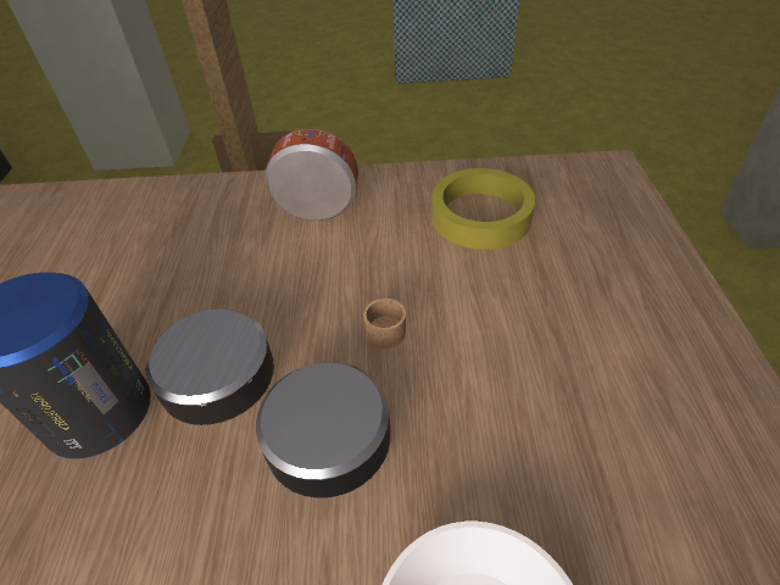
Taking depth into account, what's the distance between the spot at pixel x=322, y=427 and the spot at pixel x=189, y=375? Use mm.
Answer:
103 millimeters.
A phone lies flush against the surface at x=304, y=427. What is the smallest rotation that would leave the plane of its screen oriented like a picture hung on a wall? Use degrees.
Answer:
90 deg.
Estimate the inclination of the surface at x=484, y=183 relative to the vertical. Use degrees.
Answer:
0 deg.
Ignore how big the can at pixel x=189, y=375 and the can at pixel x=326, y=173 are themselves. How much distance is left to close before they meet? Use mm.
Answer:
142 millimeters.
